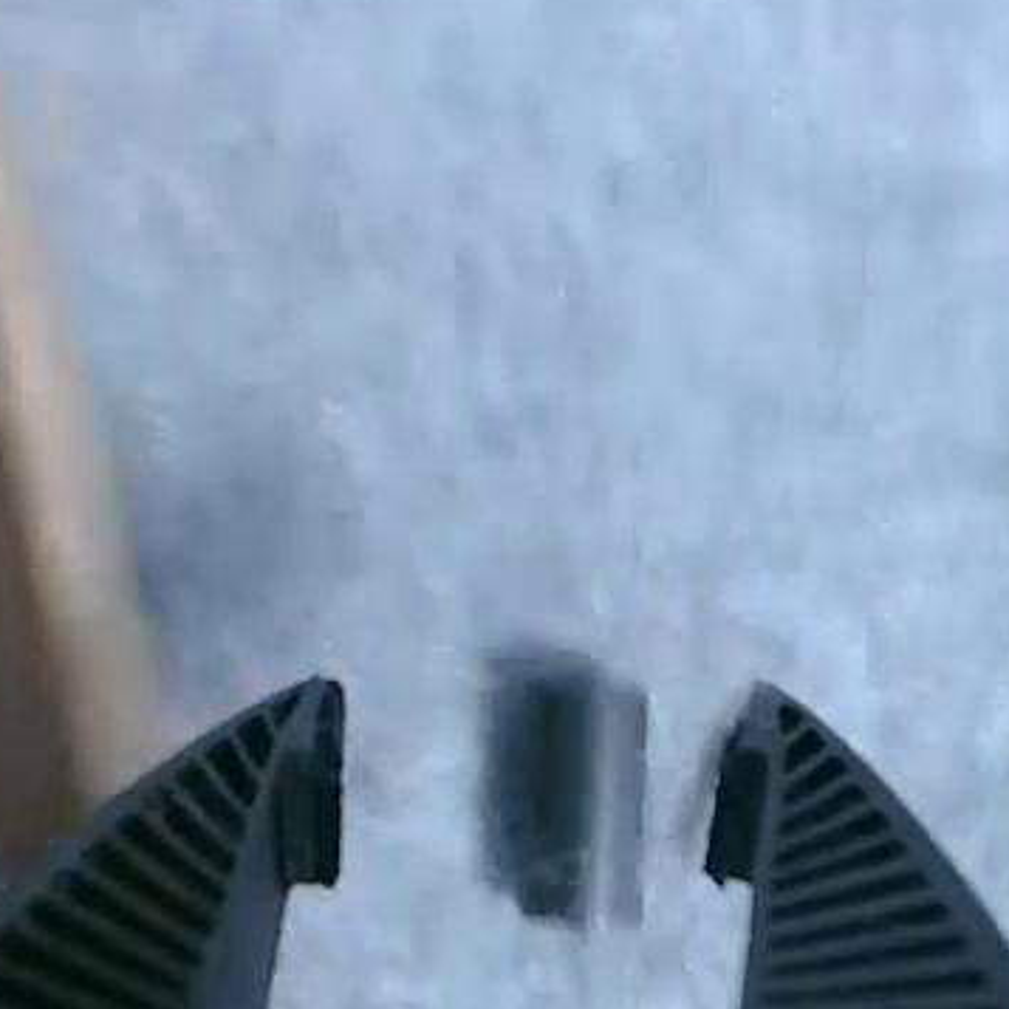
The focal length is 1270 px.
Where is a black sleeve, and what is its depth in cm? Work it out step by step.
Location: (563, 773)
Opposite edges: (558, 922), (568, 651)
Apparent span = sqrt((568 - 558)**2 + (922 - 651)**2) = 271 px
True span ~ 4.1 cm
Distance from the camera = focal length * true span / apparent span = 1270 * 4.1 / 271 = 19.2 cm
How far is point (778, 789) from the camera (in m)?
0.109
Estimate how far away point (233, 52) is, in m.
0.228
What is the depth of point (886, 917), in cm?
9.4
